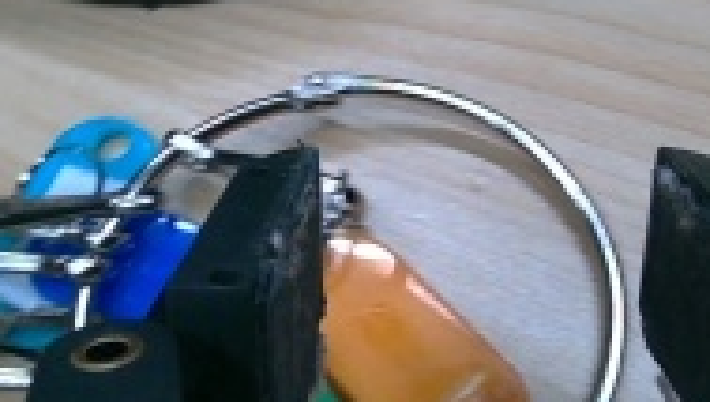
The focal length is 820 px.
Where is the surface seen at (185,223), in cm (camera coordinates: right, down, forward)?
(-2.9, 0.4, 14.5)

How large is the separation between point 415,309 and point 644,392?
0.125 ft

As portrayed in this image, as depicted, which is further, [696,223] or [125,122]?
[125,122]

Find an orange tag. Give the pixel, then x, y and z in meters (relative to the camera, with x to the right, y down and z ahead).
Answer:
[422, 362], at (0.011, 0.025, 0.127)

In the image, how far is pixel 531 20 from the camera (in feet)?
0.547

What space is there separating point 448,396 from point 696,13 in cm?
9.7

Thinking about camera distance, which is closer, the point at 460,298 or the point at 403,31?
the point at 460,298

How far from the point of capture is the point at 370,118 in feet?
0.518

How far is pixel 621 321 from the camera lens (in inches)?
5.07

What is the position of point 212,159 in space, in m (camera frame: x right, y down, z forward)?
(-0.025, -0.007, 0.146)

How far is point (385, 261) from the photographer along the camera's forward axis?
137mm

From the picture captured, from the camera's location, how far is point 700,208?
8.4cm

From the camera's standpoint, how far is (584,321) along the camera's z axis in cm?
13.2

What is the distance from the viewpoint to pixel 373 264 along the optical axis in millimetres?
136

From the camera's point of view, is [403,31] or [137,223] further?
[403,31]

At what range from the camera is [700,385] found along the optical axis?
0.083 meters

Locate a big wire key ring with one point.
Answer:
[415, 84]

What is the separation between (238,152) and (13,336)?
4.7 centimetres
